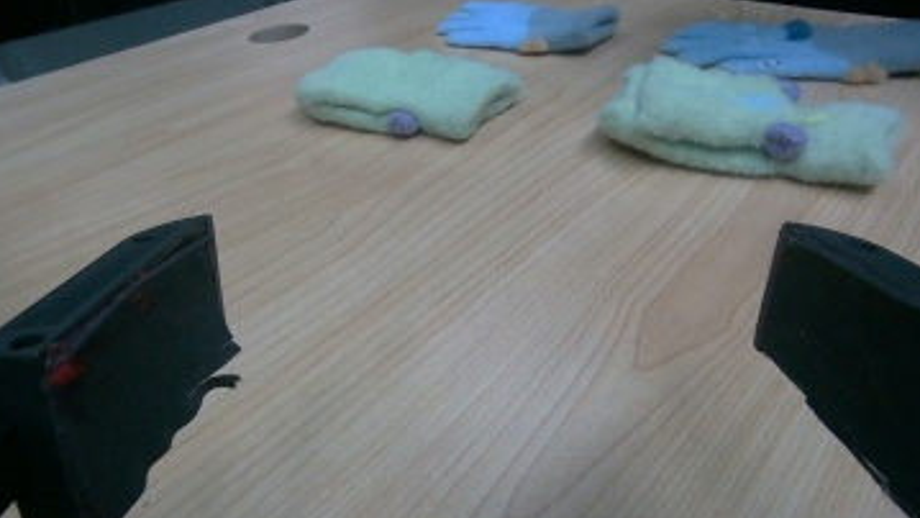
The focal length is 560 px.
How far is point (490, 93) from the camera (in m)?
0.28
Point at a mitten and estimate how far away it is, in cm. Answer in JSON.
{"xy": [413, 93], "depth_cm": 28.4}
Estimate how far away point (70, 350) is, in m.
0.06
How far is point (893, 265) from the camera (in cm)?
7.2
